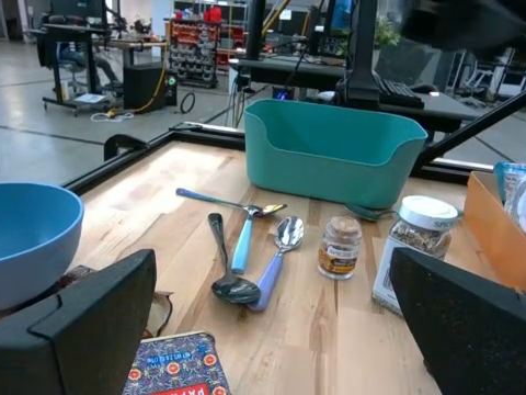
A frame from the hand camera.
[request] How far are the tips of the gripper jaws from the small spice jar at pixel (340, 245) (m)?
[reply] 0.264 metres
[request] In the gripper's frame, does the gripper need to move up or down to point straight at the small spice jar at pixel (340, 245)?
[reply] down
